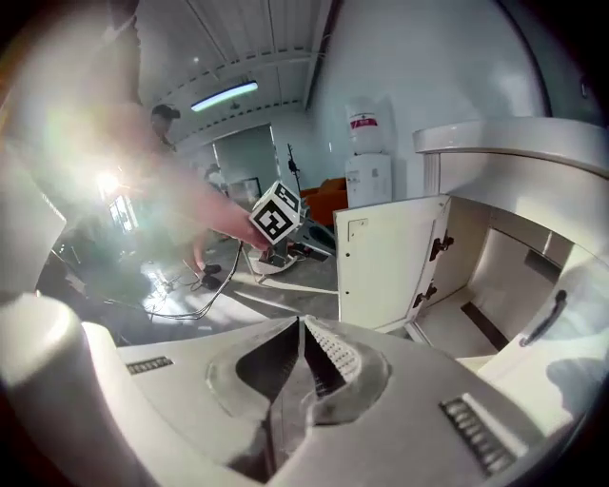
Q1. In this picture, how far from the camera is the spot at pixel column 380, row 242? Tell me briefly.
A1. Roughly 26.5 cm.

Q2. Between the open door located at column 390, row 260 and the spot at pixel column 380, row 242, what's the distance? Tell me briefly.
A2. Just about 6.1 cm.

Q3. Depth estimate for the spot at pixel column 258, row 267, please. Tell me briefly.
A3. The spot at pixel column 258, row 267 sits about 114.9 cm away.

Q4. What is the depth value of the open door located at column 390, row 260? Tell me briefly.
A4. Roughly 28.8 cm.

